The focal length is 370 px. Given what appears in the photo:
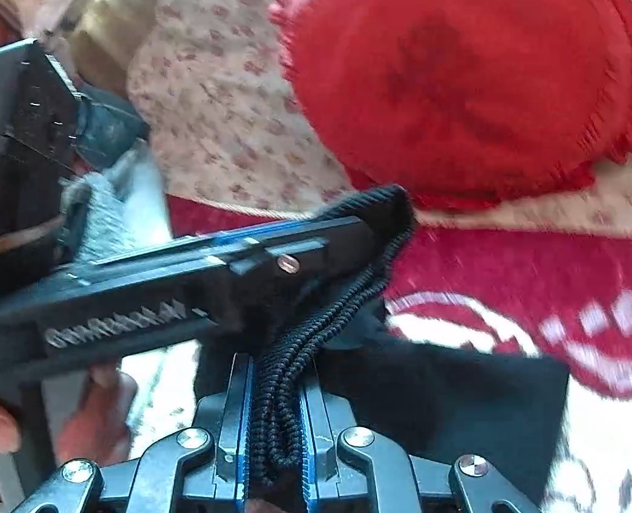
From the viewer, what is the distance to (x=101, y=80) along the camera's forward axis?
1015 mm

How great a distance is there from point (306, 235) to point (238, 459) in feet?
0.235

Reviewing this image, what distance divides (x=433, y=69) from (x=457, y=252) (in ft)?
0.550

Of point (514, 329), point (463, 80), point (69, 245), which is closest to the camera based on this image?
point (514, 329)

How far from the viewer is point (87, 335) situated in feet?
0.228

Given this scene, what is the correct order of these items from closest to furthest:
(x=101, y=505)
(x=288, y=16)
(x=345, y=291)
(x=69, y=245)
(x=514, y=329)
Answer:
(x=101, y=505) < (x=345, y=291) < (x=514, y=329) < (x=288, y=16) < (x=69, y=245)

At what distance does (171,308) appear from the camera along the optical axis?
77 mm

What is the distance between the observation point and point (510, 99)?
28.2 cm

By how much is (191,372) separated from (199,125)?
523 millimetres

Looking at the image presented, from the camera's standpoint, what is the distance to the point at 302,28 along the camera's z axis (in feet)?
1.174

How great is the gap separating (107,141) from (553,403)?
110.2cm

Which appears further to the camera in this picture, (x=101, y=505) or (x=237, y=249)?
(x=237, y=249)

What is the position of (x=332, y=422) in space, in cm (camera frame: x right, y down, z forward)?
(0.5, 4.1, 8.7)

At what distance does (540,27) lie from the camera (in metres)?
0.233

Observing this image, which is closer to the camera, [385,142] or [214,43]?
[385,142]

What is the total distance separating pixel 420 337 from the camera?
25.6 centimetres

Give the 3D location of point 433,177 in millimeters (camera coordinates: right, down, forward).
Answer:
(127, -84, 378)

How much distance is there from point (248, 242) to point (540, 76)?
31.0 centimetres

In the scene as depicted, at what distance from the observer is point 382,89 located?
34.0 centimetres

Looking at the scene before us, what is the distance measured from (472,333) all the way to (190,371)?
0.283 m

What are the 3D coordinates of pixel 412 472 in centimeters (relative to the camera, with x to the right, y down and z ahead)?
(2.2, 4.5, 6.8)

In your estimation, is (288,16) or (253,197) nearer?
(288,16)

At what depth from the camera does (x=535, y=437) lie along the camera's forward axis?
0.153 meters
